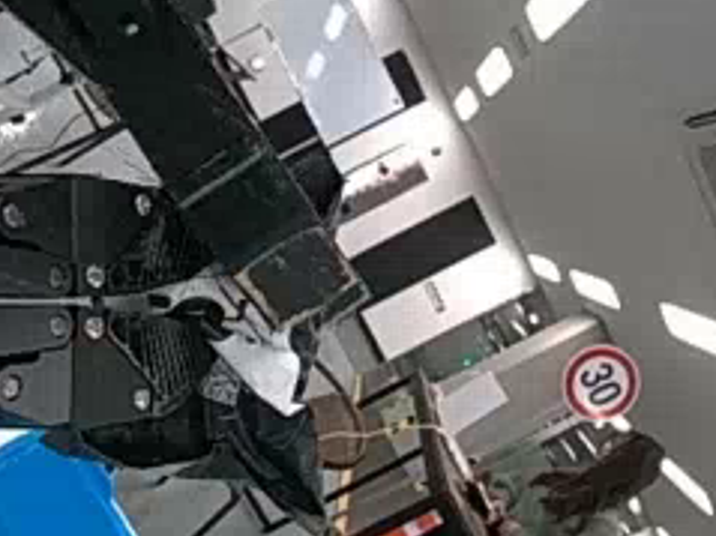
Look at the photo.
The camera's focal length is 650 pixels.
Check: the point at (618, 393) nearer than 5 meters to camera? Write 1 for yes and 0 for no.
1
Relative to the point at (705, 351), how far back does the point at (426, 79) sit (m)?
3.15 meters
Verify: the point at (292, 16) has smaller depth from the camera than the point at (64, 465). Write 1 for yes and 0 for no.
0
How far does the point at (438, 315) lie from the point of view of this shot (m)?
7.66 meters
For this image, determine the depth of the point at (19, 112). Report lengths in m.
1.96 meters
